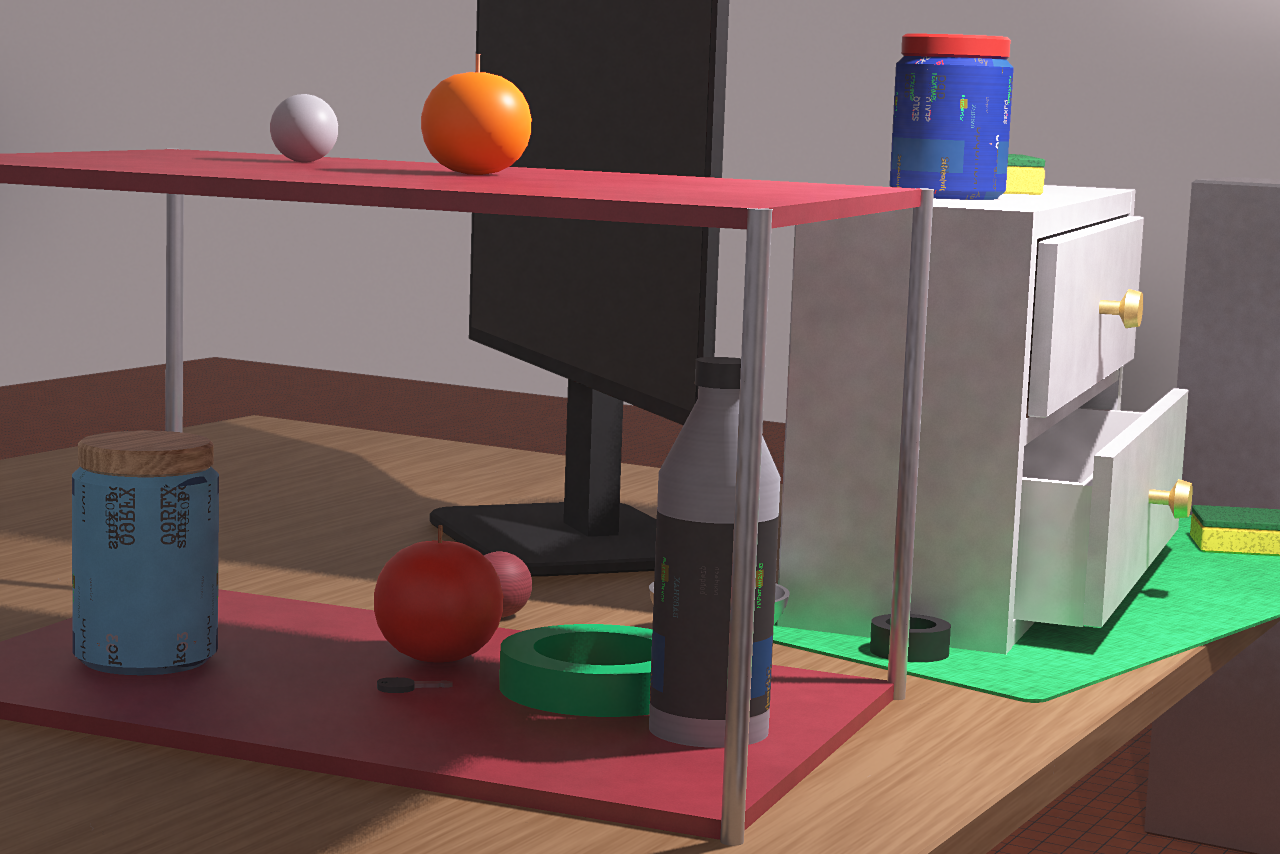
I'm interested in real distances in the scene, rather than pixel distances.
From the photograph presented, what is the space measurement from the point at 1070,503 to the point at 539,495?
61.0 centimetres

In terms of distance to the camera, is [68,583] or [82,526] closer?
[82,526]

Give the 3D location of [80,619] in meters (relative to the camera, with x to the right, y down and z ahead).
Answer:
(-0.318, 0.109, 1.283)

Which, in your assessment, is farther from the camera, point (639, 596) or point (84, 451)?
point (639, 596)

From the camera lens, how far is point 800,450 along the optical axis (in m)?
1.46

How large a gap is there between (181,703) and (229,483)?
28.10 inches

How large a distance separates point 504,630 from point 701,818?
1.202 feet

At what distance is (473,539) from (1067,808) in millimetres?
1772

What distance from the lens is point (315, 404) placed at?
22.358 feet

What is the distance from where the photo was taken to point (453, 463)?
2.06m

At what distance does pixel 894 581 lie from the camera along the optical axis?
4.311ft

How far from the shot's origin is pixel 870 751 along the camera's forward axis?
1218 millimetres

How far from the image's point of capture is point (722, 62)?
144.3cm

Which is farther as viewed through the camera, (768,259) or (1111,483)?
(1111,483)

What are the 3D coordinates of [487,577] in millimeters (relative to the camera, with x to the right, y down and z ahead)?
(-89, 88, 1316)

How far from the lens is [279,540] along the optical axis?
5.586 ft

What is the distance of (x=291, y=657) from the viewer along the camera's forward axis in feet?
4.36
